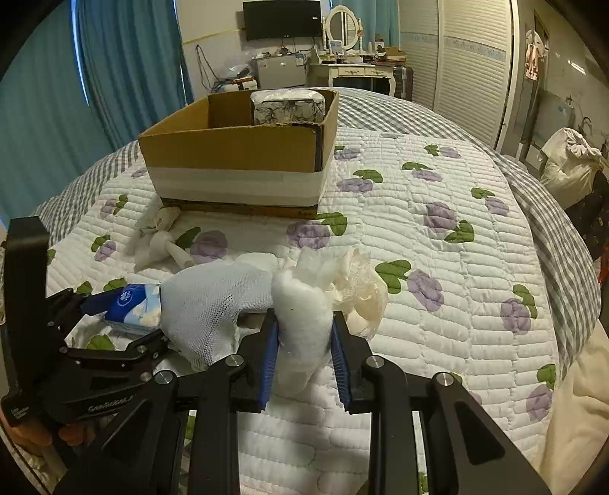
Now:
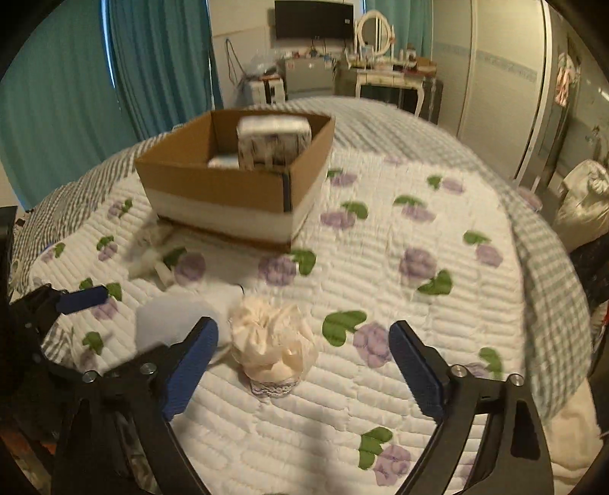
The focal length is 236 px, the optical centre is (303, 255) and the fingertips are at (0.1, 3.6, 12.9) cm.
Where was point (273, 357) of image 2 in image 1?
[347, 305]
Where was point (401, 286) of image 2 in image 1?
[430, 238]
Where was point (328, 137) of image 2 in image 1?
[336, 108]
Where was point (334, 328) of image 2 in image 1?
[386, 277]
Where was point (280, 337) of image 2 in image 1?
[354, 279]
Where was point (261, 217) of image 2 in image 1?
[288, 179]
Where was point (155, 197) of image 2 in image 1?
[162, 177]
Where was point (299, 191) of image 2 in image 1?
[326, 150]
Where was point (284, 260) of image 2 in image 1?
[313, 225]
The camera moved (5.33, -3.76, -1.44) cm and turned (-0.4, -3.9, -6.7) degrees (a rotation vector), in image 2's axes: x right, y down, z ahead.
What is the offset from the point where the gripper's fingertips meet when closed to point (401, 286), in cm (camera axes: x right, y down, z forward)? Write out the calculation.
In image 1: (430, 238)
Lens distortion: too large to triangulate
Estimated depth ≈ 23.5 cm
Right of the camera ≈ 10.4 cm
Down from the camera ≈ 3.4 cm
From the fingertips = (right, down, depth) − fingertips = (10.4, 3.4, 23.5) − (0.1, 3.6, 12.9) = (10.3, -0.2, 10.6) cm
If I closed now, would that point be between the fingertips? no
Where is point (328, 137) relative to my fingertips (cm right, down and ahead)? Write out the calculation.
In image 1: (336, 108)
Lens distortion: too large to triangulate
Estimated depth ≈ 27.9 cm
Right of the camera ≈ 3.2 cm
Down from the camera ≈ -15.4 cm
From the fingertips = (right, down, depth) − fingertips = (3.2, -15.4, 27.9) − (0.1, 3.6, 12.9) = (3.1, -19.0, 15.0) cm
If I closed now, would that point be between the fingertips? no
